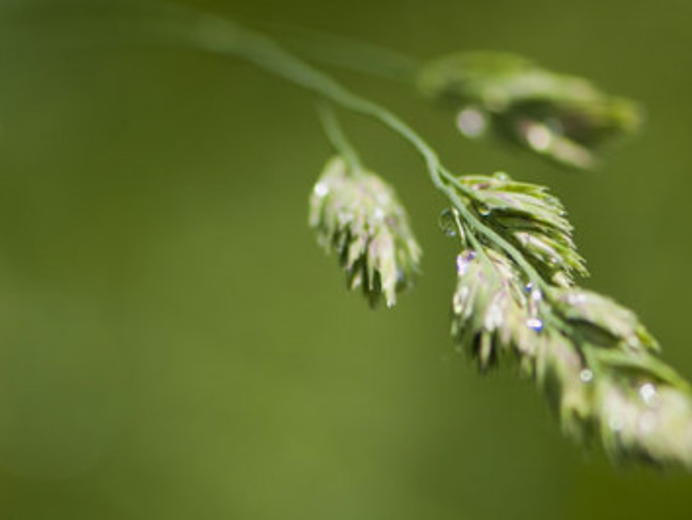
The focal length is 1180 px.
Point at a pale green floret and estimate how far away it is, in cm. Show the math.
Pixel: (528, 106)
Opposite edges: (419, 73), (634, 131)
Size in pixels = √((634 − 419)² + (131 − 73)²) = 223 px
Physical size ≈ 1.5 cm
Depth = focal length × physical size ÷ size in pixels = 1180 × 1.5 ÷ 223 = 7.9 cm
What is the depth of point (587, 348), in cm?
6.1
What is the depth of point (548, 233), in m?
0.066
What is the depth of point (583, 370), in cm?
6.1
